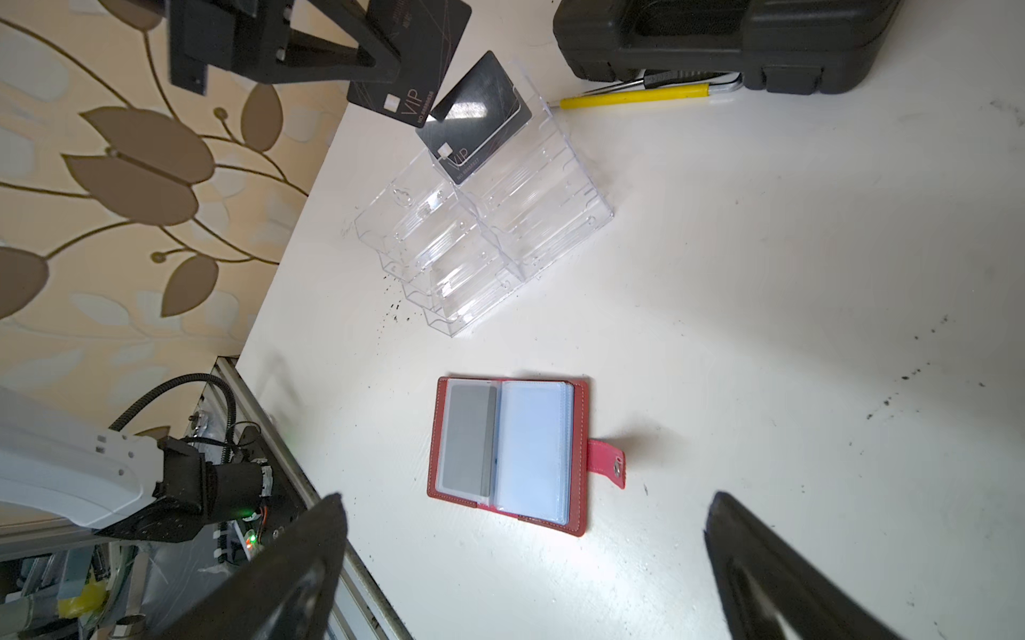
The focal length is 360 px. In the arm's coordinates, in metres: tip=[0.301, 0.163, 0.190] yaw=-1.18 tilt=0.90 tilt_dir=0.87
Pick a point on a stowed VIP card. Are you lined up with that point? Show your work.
Stowed VIP card: at (482, 112)
Spot straight below the gripper: (655, 471)
Offset right in the picture: about -0.086 m
Offset up in the picture: about 0.242 m
Picture right, in the arm's axes = (cos(yaw), sin(yaw)) = (cos(-1.18), sin(-1.18)) = (0.381, -0.925)
Picture up, in the arm's axes = (-sin(yaw), cos(yaw)) = (0.925, 0.381)
Move = offset right * picture right + offset up * picture up = -0.086 * (0.381, -0.925) + 0.242 * (0.925, 0.381) = (0.191, 0.172) m
Target = tip + move = (0.301, 0.163) + (0.191, 0.172) = (0.492, 0.335) m
Distance to move = sqrt(0.191^2 + 0.172^2) = 0.257 m
Lined up (within 0.02 m)? 0.257 >= 0.02, so no
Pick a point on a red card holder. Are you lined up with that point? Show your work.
Red card holder: at (596, 456)
Spot straight below the gripper: (655, 471)
Offset right in the picture: about -0.040 m
Offset up in the picture: about 0.008 m
Picture right, in the arm's axes = (cos(yaw), sin(yaw)) = (cos(-1.18), sin(-1.18)) = (0.381, -0.925)
Picture up, in the arm's axes = (-sin(yaw), cos(yaw)) = (0.925, 0.381)
Move = offset right * picture right + offset up * picture up = -0.040 * (0.381, -0.925) + 0.008 * (0.925, 0.381) = (-0.008, 0.040) m
Target = tip + move = (0.301, 0.163) + (-0.008, 0.040) = (0.293, 0.203) m
Distance to move = sqrt((-0.008)^2 + 0.040^2) = 0.041 m
Lined up (within 0.02 m)? 0.041 >= 0.02, so no
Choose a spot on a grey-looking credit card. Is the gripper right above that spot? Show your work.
Grey-looking credit card: at (471, 398)
Spot straight below the gripper: (655, 471)
Offset right in the picture: about -0.153 m
Offset up in the picture: about 0.050 m
Picture right, in the arm's axes = (cos(yaw), sin(yaw)) = (cos(-1.18), sin(-1.18)) = (0.381, -0.925)
Picture up, in the arm's axes = (-sin(yaw), cos(yaw)) = (0.925, 0.381)
Move = offset right * picture right + offset up * picture up = -0.153 * (0.381, -0.925) + 0.050 * (0.925, 0.381) = (-0.012, 0.161) m
Target = tip + move = (0.301, 0.163) + (-0.012, 0.161) = (0.289, 0.324) m
Distance to move = sqrt((-0.012)^2 + 0.161^2) = 0.161 m
Lined up (within 0.02 m)? 0.161 >= 0.02, so no
